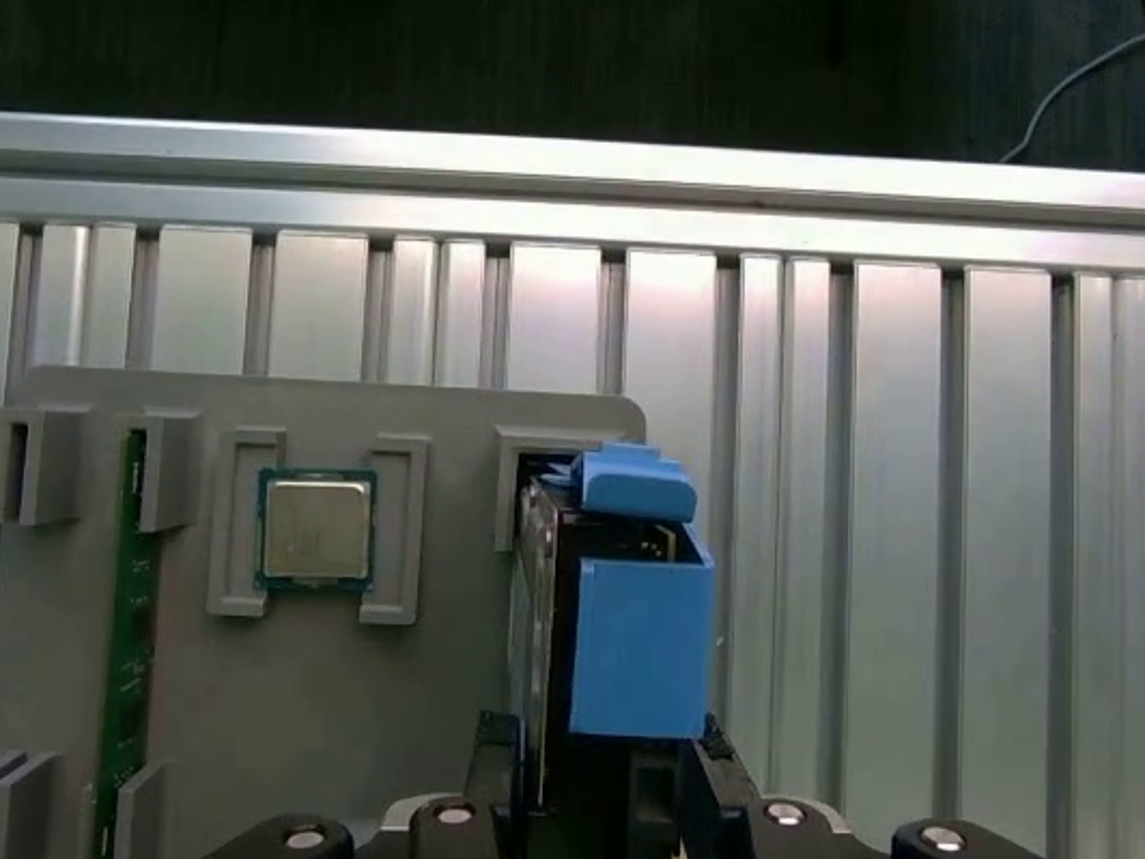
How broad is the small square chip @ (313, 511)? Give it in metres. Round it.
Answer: 0.03 m
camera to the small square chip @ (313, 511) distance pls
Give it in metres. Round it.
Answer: 0.26 m
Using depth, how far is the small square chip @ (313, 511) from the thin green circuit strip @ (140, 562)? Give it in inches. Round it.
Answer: 2 in
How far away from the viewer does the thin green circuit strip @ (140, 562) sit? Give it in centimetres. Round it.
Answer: 25 cm
